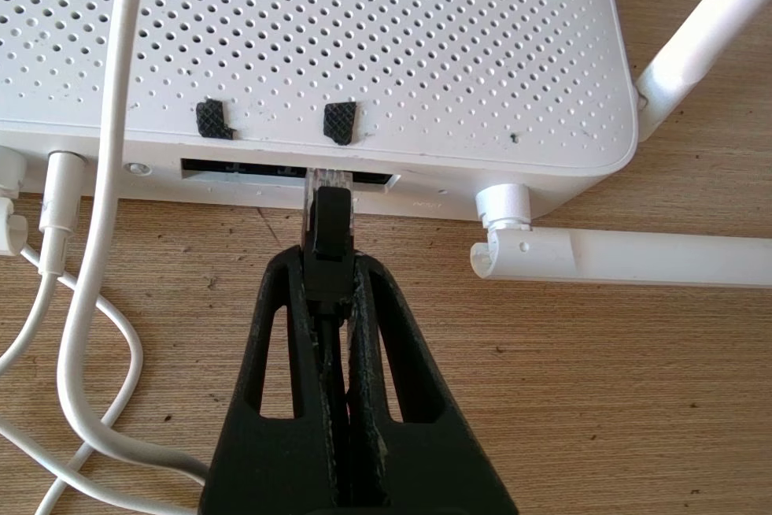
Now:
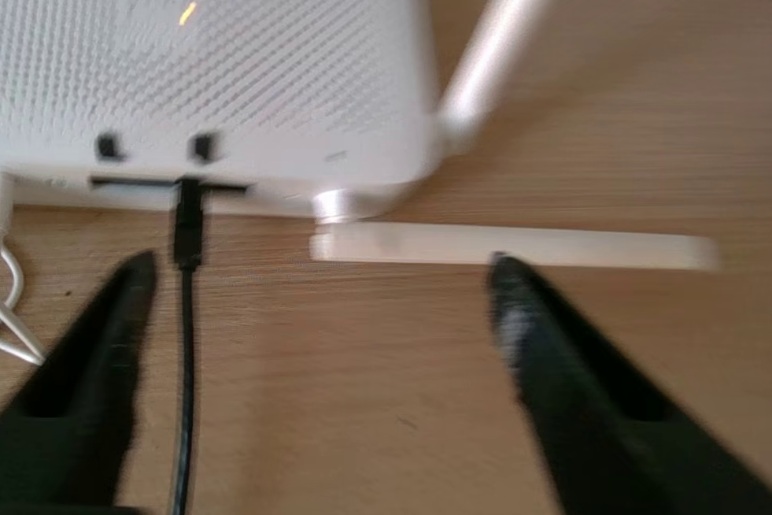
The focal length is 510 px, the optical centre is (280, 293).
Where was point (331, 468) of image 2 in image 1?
out of view
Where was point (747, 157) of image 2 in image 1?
out of view
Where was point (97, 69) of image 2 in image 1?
[199, 12]
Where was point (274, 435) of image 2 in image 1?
out of view
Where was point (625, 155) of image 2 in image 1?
out of view
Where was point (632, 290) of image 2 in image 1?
out of view
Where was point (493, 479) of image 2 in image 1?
out of view
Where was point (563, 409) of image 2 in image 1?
on the gripper
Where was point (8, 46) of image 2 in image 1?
out of view
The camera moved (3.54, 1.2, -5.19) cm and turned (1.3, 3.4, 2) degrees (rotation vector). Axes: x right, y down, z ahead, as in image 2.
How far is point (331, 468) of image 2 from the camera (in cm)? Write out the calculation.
In image 1: out of view, so can't triangulate
Estimated depth: about 19.4 cm
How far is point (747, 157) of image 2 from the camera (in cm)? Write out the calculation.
In image 1: out of view, so can't triangulate
Estimated depth: about 27.3 cm
